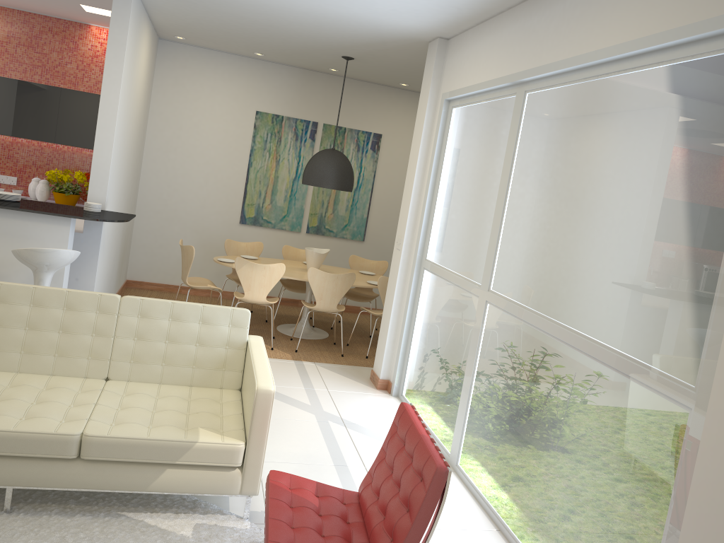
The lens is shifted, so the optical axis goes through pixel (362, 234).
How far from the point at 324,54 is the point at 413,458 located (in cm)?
545

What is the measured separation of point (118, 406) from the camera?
11.1ft

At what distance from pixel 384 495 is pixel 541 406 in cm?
110

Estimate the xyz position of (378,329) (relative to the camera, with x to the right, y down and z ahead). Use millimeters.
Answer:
(215, 1232, 8092)

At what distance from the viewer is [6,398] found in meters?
3.25

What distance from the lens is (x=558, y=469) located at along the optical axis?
3156mm

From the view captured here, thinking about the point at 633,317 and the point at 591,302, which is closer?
the point at 633,317

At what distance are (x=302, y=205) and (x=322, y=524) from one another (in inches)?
238

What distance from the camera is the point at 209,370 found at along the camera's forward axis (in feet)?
12.6

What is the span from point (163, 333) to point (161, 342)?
56mm

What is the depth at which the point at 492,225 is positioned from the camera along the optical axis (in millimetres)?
4244

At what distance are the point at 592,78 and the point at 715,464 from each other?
2.01 m

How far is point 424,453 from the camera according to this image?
8.37ft

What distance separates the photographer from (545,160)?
12.2 ft

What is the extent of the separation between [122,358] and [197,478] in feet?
3.18

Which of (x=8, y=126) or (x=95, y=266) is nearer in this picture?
(x=95, y=266)

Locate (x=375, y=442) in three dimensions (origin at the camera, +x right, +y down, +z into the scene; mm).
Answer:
(100, 1507, 4525)

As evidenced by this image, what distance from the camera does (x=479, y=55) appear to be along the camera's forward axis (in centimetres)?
475

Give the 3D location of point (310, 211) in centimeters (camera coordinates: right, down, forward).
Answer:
(-70, -31, 852)

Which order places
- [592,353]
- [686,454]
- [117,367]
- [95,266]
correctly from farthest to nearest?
[95,266], [117,367], [592,353], [686,454]

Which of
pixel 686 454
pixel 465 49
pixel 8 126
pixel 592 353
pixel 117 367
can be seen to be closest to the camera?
pixel 686 454

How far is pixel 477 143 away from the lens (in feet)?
15.5

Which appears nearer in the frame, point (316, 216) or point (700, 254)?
point (700, 254)
